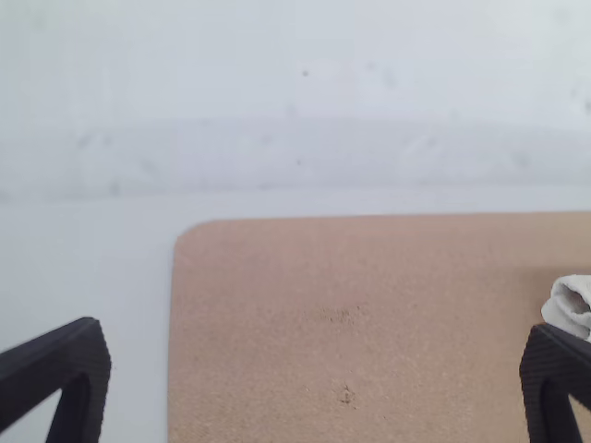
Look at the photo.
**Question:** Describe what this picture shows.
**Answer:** A brown board with a speckled surface lies on a pale surface, with part of a crumpled whitish cloth-like item at the right edge and two black gripper fingers at the lower left and right.

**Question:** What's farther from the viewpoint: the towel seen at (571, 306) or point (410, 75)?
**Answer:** point (410, 75)

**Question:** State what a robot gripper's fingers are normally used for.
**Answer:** They are normally used for grasping and holding objects.

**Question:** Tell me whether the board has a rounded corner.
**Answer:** Yes, the brown board's upper-left corner is rounded.

